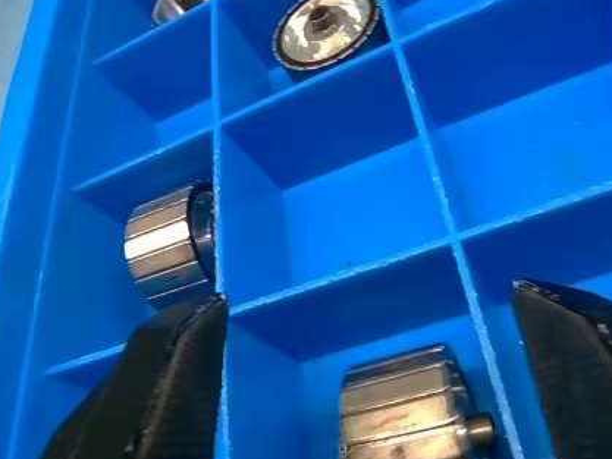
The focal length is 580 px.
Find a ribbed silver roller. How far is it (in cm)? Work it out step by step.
Position in the image: (419, 446)
Edge pixels: (341, 458), (494, 438)
Apparent span = √((494 − 341)² + (458 − 438)²) = 154 px
Real span ≈ 2.9 cm
Depth = focal length × real span / apparent span = 580 × 2.9 / 154 = 10.9 cm
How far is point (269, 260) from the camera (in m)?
0.15
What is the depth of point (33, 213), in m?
0.15
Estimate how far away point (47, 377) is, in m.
0.14
